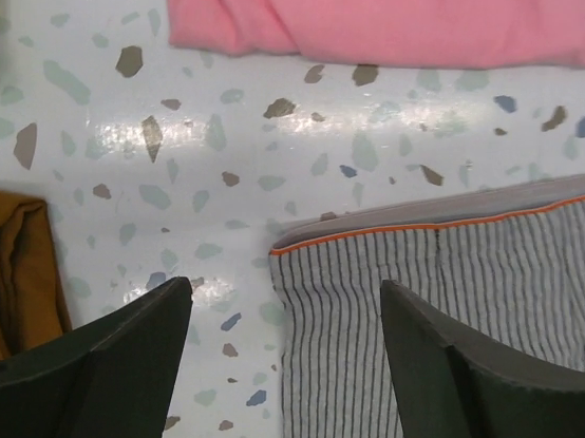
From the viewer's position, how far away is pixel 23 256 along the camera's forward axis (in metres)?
0.24

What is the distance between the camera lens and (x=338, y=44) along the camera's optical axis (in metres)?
0.23

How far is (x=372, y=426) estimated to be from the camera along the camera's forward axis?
0.940 feet

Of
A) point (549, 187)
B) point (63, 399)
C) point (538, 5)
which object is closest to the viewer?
point (63, 399)

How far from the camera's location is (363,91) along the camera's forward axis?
0.819ft

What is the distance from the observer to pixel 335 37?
0.23 metres

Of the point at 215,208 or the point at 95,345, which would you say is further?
the point at 215,208

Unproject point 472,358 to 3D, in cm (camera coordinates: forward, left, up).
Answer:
(7.7, -3.4, -2.7)

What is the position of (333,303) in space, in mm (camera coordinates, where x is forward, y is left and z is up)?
(271, -27, -56)

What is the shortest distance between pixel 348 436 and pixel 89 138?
0.26 meters

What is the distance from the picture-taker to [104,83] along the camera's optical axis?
0.801 feet

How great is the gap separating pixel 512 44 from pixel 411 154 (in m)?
0.09

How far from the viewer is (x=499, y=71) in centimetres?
25.0

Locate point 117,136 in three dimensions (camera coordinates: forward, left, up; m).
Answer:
(0.249, 0.104, 0.049)

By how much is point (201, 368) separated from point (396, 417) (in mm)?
140

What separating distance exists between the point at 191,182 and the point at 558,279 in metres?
0.25

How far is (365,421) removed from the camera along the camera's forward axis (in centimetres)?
28.6

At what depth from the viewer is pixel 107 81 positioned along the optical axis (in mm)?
244

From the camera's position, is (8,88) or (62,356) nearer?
(62,356)

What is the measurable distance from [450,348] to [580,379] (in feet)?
0.08

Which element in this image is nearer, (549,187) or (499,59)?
(499,59)

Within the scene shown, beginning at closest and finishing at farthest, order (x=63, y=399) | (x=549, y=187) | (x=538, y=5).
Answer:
(x=63, y=399), (x=538, y=5), (x=549, y=187)

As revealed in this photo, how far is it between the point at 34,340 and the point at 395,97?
0.26 metres
